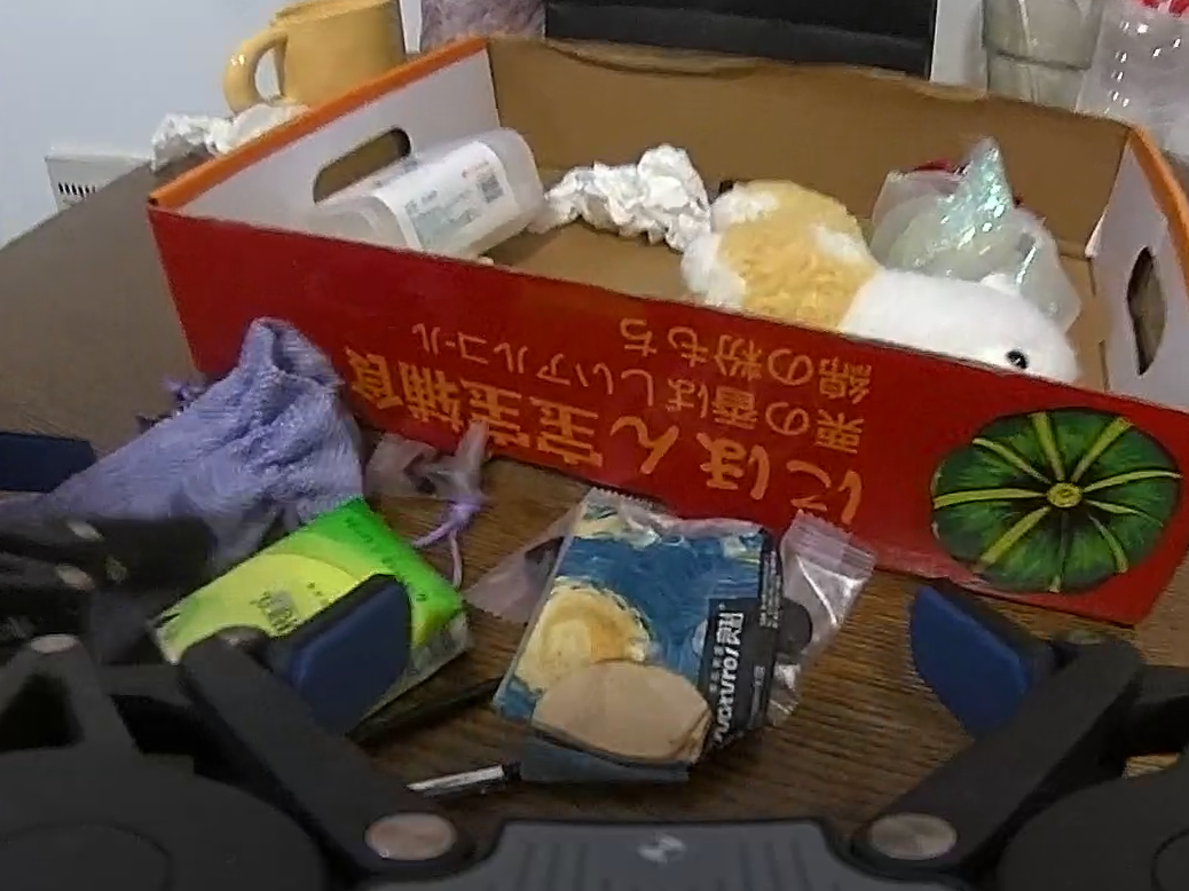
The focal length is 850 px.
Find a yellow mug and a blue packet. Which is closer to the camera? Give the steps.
Yellow mug: pixel (329, 42), depth ≈ 51.0 cm
Blue packet: pixel (647, 652), depth ≈ 17.7 cm
Compare the depths: 17.7 < 51.0
Closer to the camera: blue packet
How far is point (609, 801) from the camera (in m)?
0.165
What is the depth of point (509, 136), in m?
0.331
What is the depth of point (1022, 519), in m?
0.188
